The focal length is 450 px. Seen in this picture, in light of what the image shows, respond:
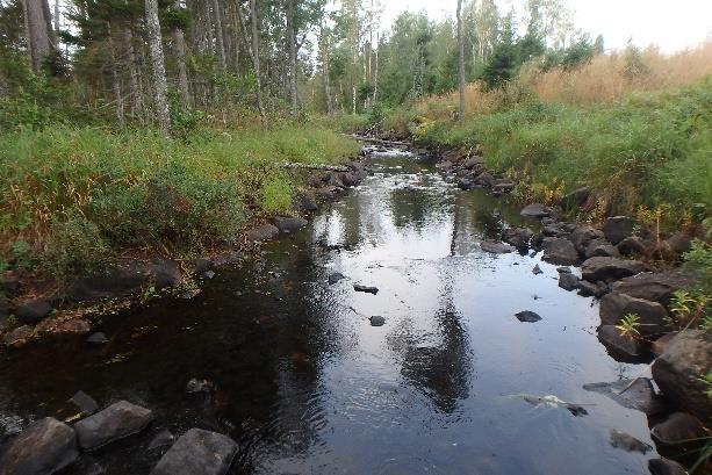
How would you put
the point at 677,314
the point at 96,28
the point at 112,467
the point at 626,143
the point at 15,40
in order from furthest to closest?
the point at 15,40 → the point at 96,28 → the point at 626,143 → the point at 677,314 → the point at 112,467

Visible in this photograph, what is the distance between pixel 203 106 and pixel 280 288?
15371 mm

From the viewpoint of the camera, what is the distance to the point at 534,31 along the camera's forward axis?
30484mm

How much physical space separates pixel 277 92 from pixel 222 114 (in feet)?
55.4

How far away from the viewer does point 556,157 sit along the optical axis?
43.4 ft

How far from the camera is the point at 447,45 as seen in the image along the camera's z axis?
161 feet

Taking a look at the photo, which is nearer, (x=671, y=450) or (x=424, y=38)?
(x=671, y=450)

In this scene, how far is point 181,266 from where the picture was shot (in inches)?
316

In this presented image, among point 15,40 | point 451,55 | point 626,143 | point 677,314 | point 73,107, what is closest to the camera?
point 677,314

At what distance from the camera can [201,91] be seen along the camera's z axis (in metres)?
26.6

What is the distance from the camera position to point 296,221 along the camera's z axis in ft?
37.1

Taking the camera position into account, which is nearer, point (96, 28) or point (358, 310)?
point (358, 310)

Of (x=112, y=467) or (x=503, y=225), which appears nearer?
(x=112, y=467)

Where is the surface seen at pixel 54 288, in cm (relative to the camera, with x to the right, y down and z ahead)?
(-451, 76, 676)

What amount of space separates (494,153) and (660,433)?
14.6 metres

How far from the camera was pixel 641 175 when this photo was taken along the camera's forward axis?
31.7 feet

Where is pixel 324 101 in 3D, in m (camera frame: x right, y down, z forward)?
(-3.98, -17.26, 57.44)

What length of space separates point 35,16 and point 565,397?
1852cm

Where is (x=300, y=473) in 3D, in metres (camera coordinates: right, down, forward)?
(-0.48, 2.03, 3.89)

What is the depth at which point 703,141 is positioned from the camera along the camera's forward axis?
8445mm

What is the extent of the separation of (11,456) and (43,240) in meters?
3.94

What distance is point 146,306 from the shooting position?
689 centimetres

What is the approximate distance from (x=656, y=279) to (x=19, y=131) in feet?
38.4
